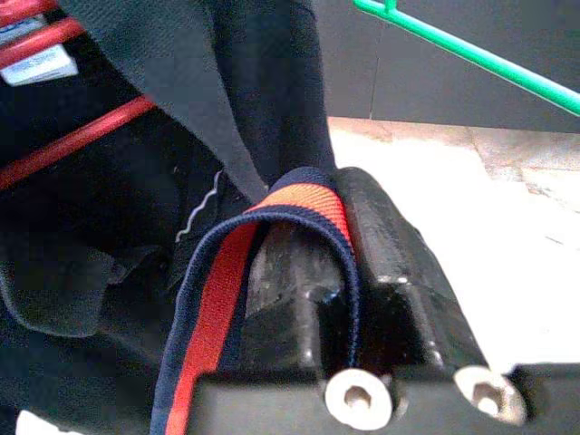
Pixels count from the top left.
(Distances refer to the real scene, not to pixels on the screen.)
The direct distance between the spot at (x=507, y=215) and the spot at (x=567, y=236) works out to 14 cm.
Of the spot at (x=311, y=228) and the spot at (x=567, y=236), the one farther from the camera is the spot at (x=567, y=236).
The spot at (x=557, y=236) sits 89 cm from the camera.
